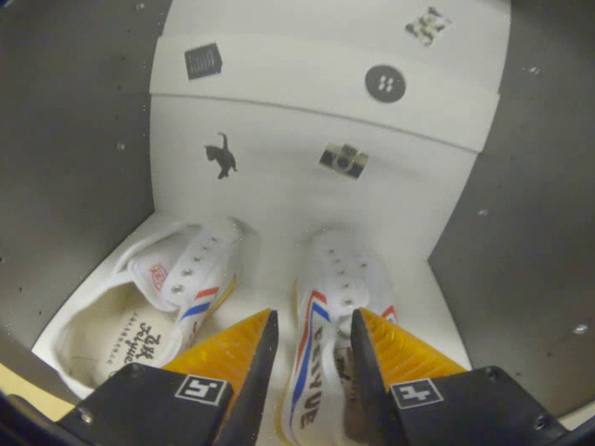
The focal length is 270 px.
- In three-dimensional space, how far apart are the surface at (174,51) and the surface at (207,202)?
- Roughly 18.5 centimeters
- What's the as-the-crow-flies distance from the surface at (463,44) to the surface at (503,158)?
- Roughly 13.2 centimeters
- Need depth of the surface at (174,51) from the camera.
- Roughly 18.9 centimeters
- Would the surface at (468,230) be more than 50 centimeters from the camera in this shot? Yes or no?
- No
- Can you tell if the surface at (142,221) is closer to the camera than the surface at (503,158)? Yes or no?
- No
- What's the z-distance of the surface at (471,305) from the camera?
- Roughly 19.7 centimeters
- What distance is the surface at (207,202) from the camera at?
- Roughly 27.4 centimeters
